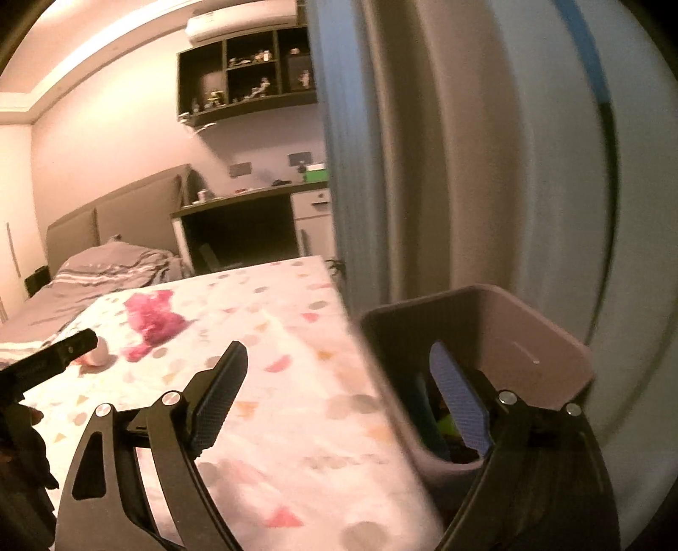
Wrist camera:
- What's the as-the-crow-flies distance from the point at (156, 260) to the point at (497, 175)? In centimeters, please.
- approx. 171.5 centimetres
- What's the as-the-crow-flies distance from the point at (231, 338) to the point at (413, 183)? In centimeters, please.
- approx. 39.7 centimetres
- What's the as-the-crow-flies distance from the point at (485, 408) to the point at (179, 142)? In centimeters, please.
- approx. 225.7 centimetres
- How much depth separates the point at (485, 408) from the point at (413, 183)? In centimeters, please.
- approx. 35.9 centimetres
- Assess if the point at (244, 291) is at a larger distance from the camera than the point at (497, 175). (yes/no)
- yes
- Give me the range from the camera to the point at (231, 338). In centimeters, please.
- approx. 37.6 centimetres
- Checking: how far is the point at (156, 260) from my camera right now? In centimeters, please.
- approx. 134.9 centimetres
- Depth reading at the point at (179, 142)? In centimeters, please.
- approx. 156.5 centimetres
